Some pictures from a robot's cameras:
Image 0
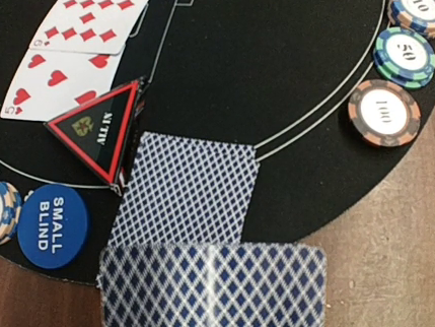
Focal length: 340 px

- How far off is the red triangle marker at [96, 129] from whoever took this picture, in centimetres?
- ~17.9 cm
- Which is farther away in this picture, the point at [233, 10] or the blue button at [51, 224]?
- the point at [233, 10]
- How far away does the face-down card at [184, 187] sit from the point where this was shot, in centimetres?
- ~17.1 cm
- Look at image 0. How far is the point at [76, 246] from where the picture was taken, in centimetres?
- ~16.5 cm
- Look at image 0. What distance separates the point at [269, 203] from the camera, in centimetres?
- ~16.4 cm
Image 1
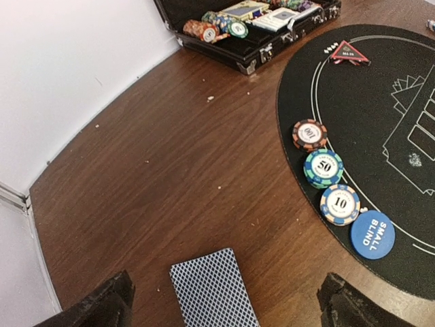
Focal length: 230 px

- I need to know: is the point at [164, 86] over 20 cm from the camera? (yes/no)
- yes
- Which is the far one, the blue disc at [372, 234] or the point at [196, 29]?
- the point at [196, 29]
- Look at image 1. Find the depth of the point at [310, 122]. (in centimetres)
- ~24.7 cm
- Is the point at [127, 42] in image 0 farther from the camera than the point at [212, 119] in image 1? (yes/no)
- no
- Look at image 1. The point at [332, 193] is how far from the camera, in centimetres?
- ~20.5 cm
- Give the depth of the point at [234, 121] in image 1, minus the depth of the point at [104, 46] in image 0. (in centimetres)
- 7.9 cm
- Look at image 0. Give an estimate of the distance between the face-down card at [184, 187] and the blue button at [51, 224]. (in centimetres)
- ~7.8 cm
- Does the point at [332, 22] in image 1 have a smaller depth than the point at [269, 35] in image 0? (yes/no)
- no
